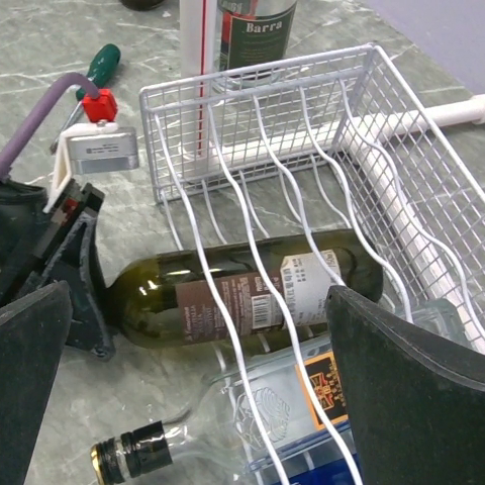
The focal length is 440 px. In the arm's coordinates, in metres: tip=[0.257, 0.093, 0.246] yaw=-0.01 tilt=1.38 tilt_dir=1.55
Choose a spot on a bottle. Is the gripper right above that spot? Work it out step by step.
Bottle: pixel (159, 305)
Going straight down, the gripper lands at: (191, 397)
Gap right in the image ≈ -0.026 m
Gap up in the image ≈ 0.058 m
Image right, in the arm's axes = (cos(yaw), sin(yaw)) = (cos(-0.01), sin(-0.01)) = (1.000, -0.010)
Image up, in the arm's axes = (-sin(yaw), cos(yaw)) = (0.010, 1.000)
Move = gap right × image right + gap up × image up = -0.026 × (1.000, -0.010) + 0.058 × (0.010, 1.000) = (-0.025, 0.058) m
Target = tip + move = (0.257, 0.093) + (-0.025, 0.058) = (0.232, 0.151) m
Length of the move = √((-0.025)² + 0.058²) = 0.063 m
Lined up (within 0.02 m)? 0.063 ≥ 0.02, so no
